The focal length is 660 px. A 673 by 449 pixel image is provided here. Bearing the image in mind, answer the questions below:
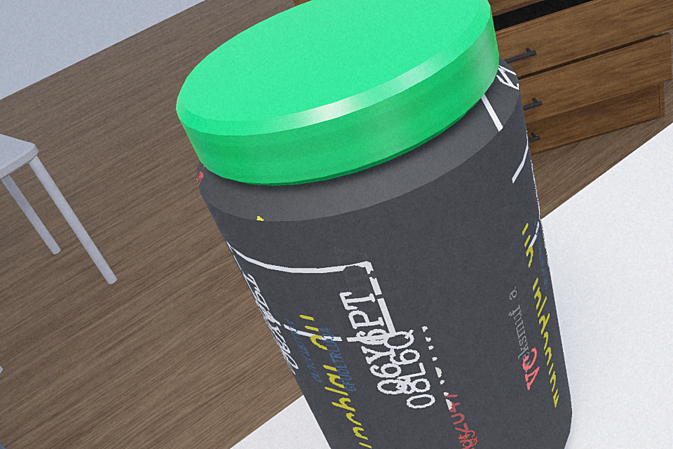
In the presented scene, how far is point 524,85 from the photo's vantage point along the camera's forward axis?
5.231ft

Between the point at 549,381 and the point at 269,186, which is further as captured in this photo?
the point at 549,381

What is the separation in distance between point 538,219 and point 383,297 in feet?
0.152

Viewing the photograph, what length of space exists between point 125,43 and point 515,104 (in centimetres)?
438.9

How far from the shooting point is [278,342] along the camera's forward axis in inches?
6.76

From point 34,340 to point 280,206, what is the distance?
1.911 m

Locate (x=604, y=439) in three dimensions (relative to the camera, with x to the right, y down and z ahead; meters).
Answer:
(0.080, 0.064, 0.199)

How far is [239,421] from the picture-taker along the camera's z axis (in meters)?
1.361

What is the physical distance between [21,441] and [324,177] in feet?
5.385

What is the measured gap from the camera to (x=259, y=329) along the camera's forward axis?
1.572m

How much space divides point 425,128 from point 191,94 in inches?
2.12

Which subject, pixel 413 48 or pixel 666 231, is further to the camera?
pixel 666 231

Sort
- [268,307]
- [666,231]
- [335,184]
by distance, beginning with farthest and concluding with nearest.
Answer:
1. [666,231]
2. [268,307]
3. [335,184]

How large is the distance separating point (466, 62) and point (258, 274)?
0.210 feet

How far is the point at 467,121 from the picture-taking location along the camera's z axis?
0.430ft

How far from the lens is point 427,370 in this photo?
151 millimetres

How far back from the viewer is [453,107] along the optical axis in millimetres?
126

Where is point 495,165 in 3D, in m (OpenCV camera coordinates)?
(0.032, -0.012, 0.134)

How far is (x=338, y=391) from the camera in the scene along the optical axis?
0.163m

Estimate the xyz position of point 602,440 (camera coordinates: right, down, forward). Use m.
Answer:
(0.080, 0.065, 0.198)

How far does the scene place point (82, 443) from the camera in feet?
4.757

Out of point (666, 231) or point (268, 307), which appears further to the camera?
point (666, 231)

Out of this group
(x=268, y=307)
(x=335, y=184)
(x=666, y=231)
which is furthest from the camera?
(x=666, y=231)
